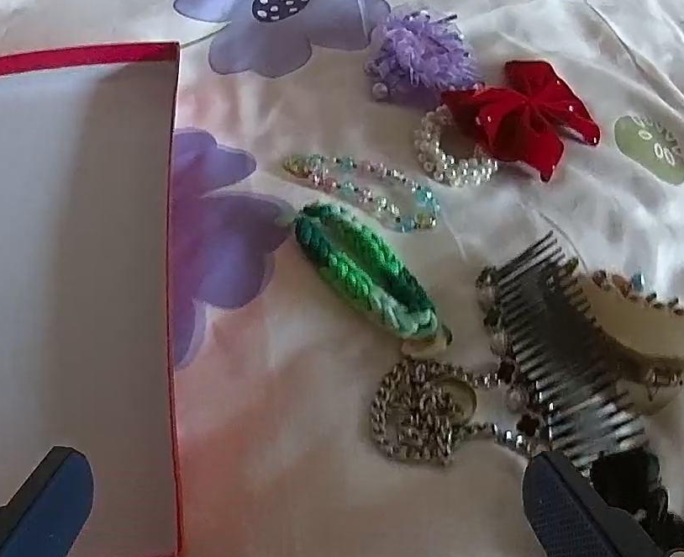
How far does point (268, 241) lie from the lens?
0.245 metres

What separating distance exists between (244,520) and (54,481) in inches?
4.02

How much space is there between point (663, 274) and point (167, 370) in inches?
10.74

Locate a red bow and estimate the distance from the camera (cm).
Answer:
(521, 114), 29.1 cm

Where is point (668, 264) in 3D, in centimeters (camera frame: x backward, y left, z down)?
(-27.1, -19.9, -1.1)

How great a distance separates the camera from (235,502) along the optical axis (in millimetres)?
176

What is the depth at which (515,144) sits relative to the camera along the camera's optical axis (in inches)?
11.00

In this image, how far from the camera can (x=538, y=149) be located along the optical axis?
0.921ft

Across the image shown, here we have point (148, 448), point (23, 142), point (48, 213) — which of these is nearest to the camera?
point (148, 448)

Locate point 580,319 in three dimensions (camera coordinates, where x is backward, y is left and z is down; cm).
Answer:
(-21.3, -10.6, 1.7)

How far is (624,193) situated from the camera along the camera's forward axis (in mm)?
296

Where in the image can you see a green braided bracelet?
(367,270)

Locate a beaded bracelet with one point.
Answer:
[363,180]

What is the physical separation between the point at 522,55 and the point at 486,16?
4.9cm

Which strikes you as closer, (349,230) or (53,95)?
(349,230)

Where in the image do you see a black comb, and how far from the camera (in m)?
(565, 352), 0.211 m

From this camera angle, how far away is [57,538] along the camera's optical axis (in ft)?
0.264

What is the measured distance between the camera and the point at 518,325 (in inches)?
8.78

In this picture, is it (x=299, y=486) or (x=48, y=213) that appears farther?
(x=48, y=213)

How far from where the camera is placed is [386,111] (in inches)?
12.20

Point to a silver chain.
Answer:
[420,411]

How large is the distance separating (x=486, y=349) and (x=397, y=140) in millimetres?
136
